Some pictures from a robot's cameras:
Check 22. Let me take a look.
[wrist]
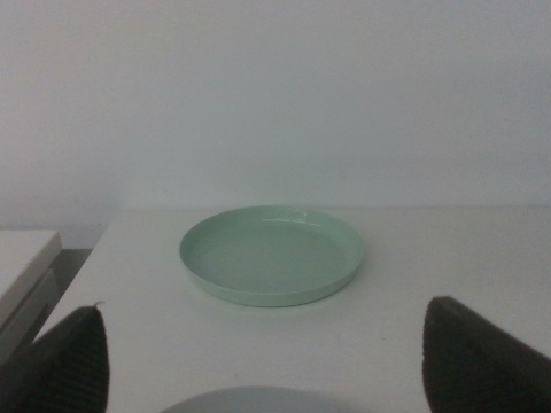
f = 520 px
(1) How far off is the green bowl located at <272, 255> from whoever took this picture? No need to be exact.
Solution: 54 cm.
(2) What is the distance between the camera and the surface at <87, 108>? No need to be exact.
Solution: 60 cm.
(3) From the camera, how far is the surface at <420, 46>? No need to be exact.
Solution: 57 cm.
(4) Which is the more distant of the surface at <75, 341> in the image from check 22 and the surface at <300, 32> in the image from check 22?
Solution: The surface at <300, 32> in the image from check 22.
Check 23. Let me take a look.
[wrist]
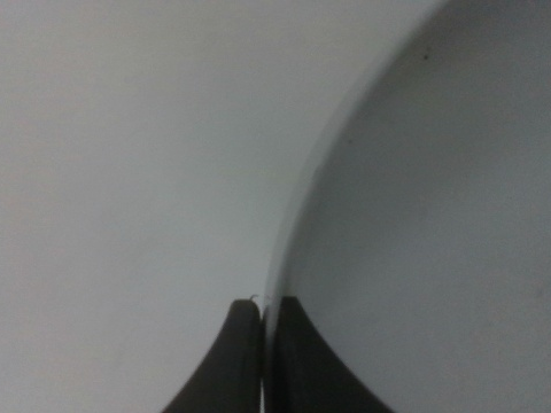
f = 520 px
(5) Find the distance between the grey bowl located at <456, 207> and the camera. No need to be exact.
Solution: 14 cm.
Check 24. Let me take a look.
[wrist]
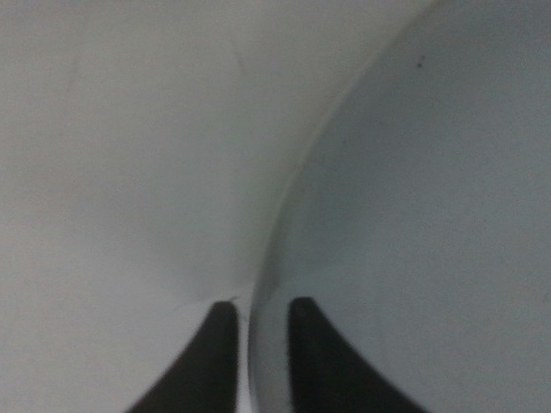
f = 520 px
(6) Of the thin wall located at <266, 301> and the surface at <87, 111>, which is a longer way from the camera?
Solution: The thin wall located at <266, 301>.
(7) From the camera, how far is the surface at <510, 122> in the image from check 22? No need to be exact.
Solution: 60 cm.
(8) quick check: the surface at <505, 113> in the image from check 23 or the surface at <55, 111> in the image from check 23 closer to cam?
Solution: The surface at <505, 113> in the image from check 23.
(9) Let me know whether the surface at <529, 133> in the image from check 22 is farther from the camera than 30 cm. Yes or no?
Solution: Yes.
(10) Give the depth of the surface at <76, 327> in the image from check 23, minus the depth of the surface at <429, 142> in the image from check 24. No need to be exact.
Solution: 6 cm.
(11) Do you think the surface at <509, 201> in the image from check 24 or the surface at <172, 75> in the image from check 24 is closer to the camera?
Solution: The surface at <172, 75> in the image from check 24.
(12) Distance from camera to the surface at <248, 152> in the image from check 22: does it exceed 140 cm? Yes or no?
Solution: No.
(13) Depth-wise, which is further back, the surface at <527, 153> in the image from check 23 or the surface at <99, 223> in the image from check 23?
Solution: The surface at <99, 223> in the image from check 23.
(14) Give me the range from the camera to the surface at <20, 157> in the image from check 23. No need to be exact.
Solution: 18 cm.
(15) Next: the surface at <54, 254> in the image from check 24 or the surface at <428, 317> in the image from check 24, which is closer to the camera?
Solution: The surface at <54, 254> in the image from check 24.
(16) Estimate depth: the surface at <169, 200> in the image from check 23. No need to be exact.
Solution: 20 cm.
